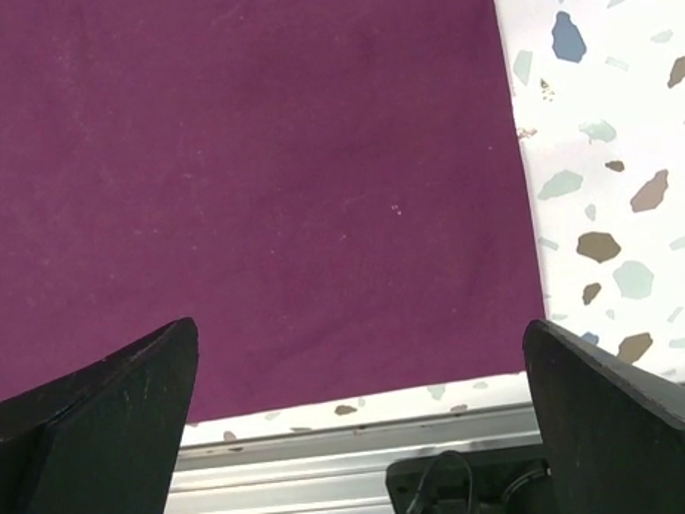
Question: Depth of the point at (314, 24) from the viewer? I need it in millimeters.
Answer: 248 millimeters

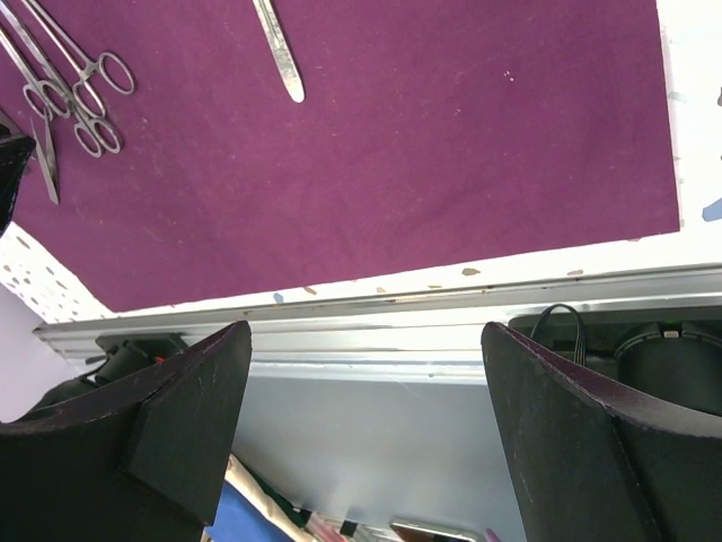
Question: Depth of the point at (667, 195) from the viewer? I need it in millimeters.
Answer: 221 millimeters

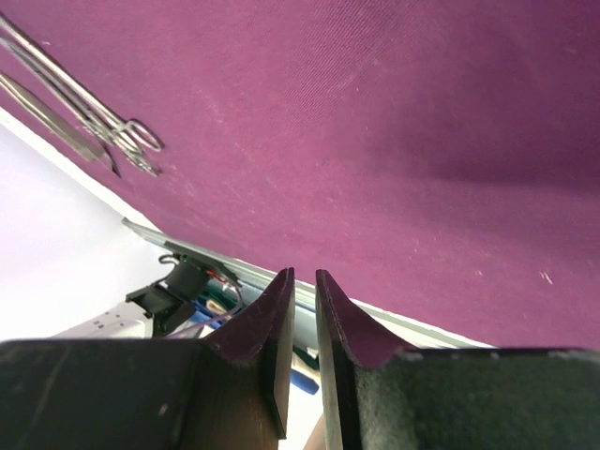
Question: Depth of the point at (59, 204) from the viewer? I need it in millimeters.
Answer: 742 millimeters

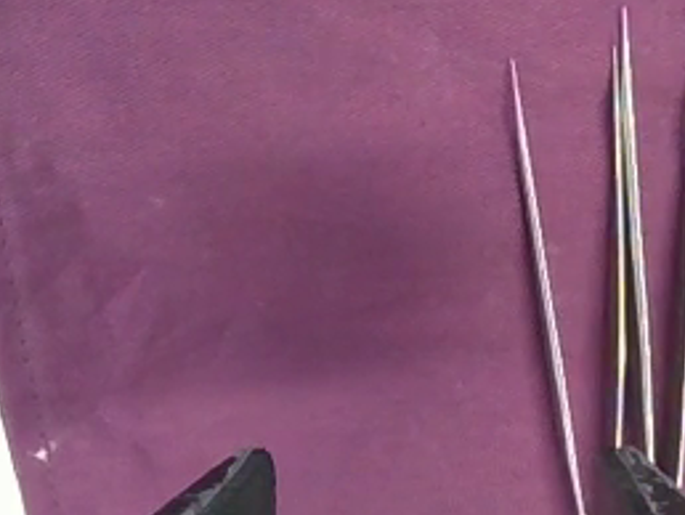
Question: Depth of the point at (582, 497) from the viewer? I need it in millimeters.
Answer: 200 millimeters

